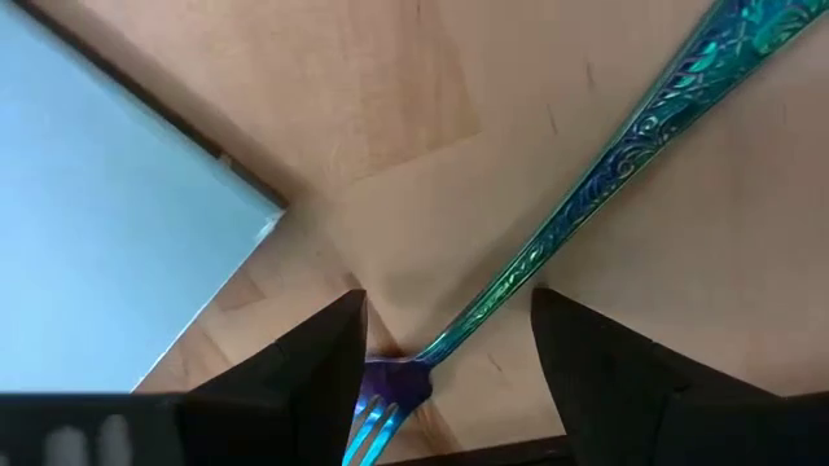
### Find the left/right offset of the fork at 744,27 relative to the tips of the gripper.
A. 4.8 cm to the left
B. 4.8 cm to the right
B

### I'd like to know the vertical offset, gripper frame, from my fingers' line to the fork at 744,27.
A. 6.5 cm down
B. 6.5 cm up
B

